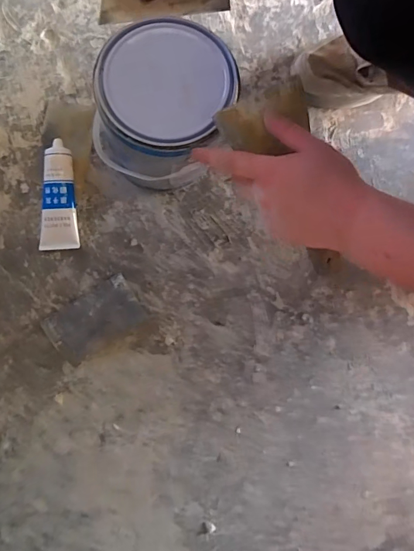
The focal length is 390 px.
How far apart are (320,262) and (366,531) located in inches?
14.09

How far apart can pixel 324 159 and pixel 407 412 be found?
390 mm

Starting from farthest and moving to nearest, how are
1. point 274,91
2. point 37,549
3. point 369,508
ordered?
point 369,508 → point 37,549 → point 274,91

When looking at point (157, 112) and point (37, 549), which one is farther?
point (37, 549)

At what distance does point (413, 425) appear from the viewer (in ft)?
1.859

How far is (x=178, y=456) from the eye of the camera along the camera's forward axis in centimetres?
52.0

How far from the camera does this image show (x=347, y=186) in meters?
0.328

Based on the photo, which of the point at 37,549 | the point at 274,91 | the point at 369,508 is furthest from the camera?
the point at 369,508

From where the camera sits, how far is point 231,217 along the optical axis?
21.52 inches

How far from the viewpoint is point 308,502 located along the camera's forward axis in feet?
1.774

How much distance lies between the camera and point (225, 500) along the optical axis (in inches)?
20.77

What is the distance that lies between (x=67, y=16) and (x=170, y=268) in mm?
413

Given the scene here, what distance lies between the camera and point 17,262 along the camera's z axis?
499 mm

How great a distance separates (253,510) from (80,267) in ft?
1.223

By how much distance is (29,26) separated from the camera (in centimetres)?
51.2

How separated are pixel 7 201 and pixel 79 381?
259mm

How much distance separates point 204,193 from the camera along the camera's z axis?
0.543m

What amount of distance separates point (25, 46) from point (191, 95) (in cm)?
32.5

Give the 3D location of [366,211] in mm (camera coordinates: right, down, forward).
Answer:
(126, -54, 323)

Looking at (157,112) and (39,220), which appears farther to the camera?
(39,220)

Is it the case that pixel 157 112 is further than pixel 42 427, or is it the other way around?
pixel 42 427

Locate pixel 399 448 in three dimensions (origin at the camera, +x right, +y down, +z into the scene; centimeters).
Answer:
(24.2, 21.5, 56.5)

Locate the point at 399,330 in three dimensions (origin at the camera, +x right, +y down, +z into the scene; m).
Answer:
(0.256, 0.068, 0.570)
